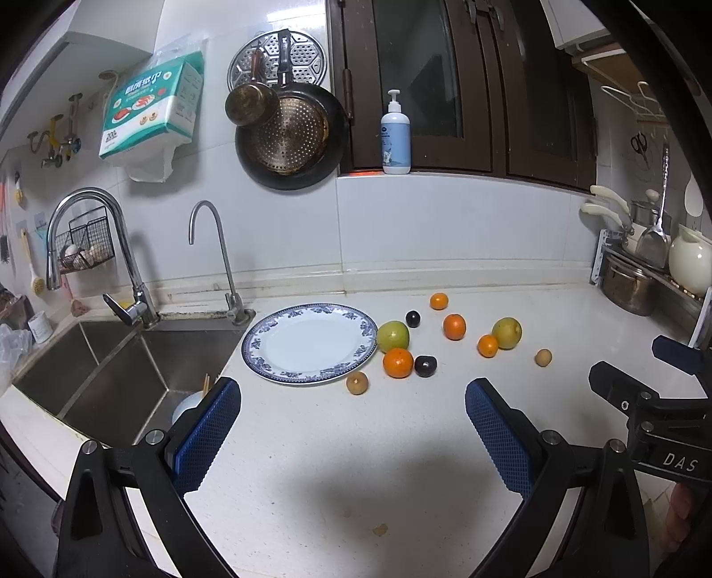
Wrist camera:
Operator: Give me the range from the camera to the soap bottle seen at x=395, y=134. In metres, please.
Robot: That's 0.463 metres.
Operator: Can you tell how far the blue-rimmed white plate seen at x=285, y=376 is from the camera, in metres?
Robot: Approximately 0.349 metres.
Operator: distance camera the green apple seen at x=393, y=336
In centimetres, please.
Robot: Depth: 37.5 centimetres.
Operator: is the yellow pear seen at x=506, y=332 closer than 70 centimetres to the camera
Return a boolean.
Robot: true
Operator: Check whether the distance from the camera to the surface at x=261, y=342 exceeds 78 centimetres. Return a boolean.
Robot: false
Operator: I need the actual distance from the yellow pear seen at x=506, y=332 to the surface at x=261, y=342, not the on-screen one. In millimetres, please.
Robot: The distance is about 386 millimetres.
